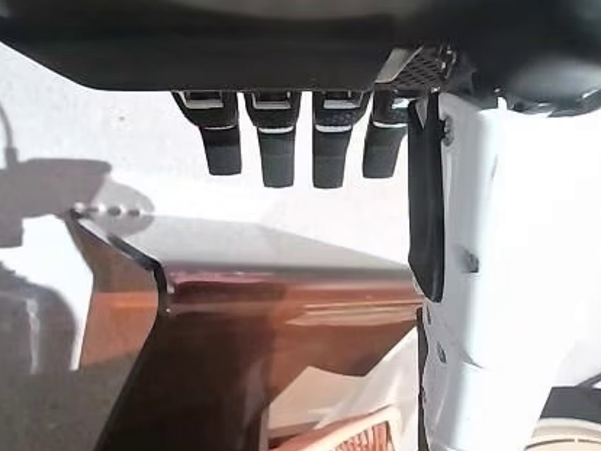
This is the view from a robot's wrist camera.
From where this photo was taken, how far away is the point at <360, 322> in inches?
16.0 inches

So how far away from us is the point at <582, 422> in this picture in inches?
19.7 inches

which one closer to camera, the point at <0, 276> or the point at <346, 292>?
The point at <346, 292>

